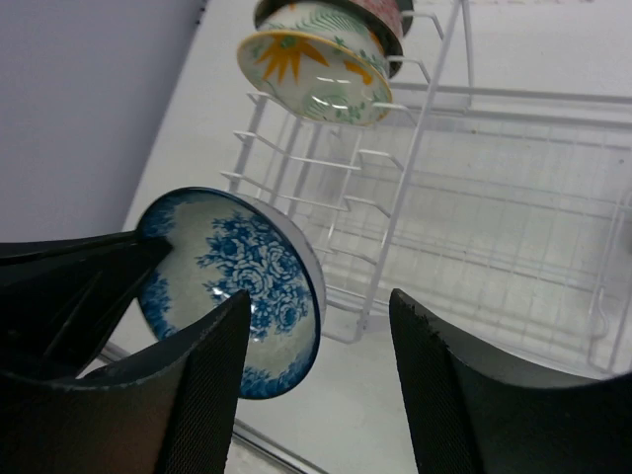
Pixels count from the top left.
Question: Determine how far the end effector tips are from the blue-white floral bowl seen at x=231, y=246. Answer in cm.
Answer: Approx. 9.7 centimetres.

